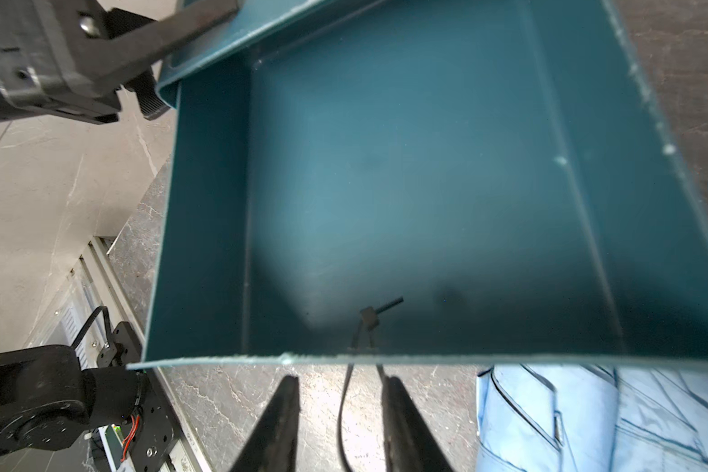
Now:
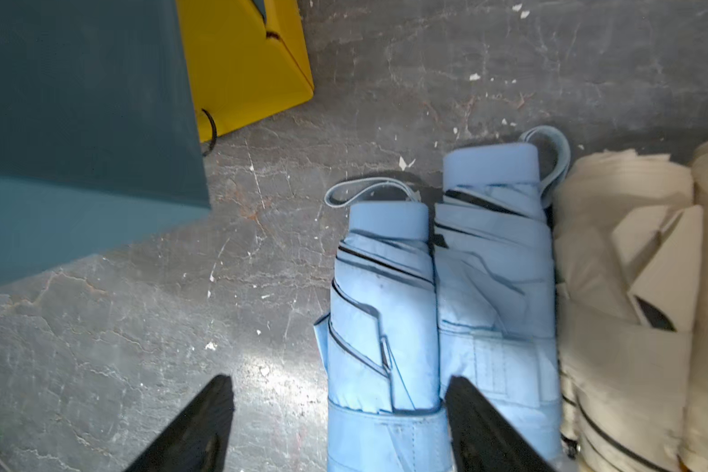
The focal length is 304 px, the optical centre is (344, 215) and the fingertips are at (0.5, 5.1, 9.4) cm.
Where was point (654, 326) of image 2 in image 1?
out of view
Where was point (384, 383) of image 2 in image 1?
[554, 455]
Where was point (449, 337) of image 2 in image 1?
[630, 437]
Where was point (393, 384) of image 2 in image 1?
[564, 459]
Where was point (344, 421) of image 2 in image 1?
out of view
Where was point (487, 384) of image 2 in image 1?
out of view
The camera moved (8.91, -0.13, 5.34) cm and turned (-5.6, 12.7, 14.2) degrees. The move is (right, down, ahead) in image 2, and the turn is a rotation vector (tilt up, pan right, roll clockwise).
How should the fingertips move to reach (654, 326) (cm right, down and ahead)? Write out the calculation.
Match in image 1: out of view, so can't triangulate
Depth by eye ~ 13.1 cm
Right of the camera ~ 13.4 cm
Down from the camera ~ 4.5 cm
Offset = (right, down, depth) - fingertips = (13.4, 4.5, 13.1) - (0.5, 5.1, 9.4) = (12.9, -0.6, 3.7) cm
Between the fingers? no
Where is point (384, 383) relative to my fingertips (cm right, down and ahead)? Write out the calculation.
Match in image 1: (554, 455)
Lens distortion: small
With the camera's turn undone = (554, 455) rotated by (5.6, -12.7, -14.2) degrees = (497, 345)
Shift in x = 497 - 384 = 113 px
Pixels from centre = 497 - 344 = 153 px
Depth = (focal length * move right - pixels from centre * move ahead) / shift = (304 * 8.91 - 153 * 5.34) / 113 = (2708.64 - 817.02) / 113 = 1891.62 / 113 = 16.7 cm
Right of the camera ~ 2.2 cm
Down from the camera ~ 8.6 cm
Offset = (right, down, depth) - fingertips = (2.2, 8.6, 16.7) - (0.5, 5.1, 9.4) = (1.7, 3.5, 7.3) cm
Between the fingers? no
